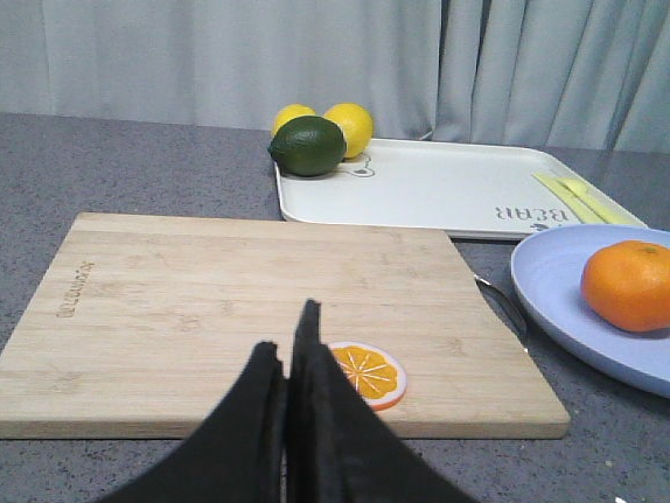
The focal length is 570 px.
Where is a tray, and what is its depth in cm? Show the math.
Position in the image: (463, 189)
Endpoints: (277, 179), (554, 196)
Span in pixels = √((554 - 277)² + (196 - 179)²) = 278 px
Physical span ≈ 32.6 cm
Depth = focal length × physical span / span in pixels = 570 × 32.6 / 278 = 66.8 cm
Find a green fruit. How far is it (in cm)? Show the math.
Position in the image: (308, 146)
Endpoints: (276, 162), (340, 130)
Span in pixels = √((340 - 276)² + (162 - 130)²) = 72 px
Physical span ≈ 7.9 cm
Depth = focal length × physical span / span in pixels = 570 × 7.9 / 72 = 62.5 cm
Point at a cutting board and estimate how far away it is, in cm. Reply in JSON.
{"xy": [149, 309], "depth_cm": 38.6}
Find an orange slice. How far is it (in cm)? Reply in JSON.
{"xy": [375, 374], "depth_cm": 34.2}
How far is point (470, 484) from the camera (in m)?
0.30
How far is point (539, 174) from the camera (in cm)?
72.9
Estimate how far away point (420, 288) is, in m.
0.44
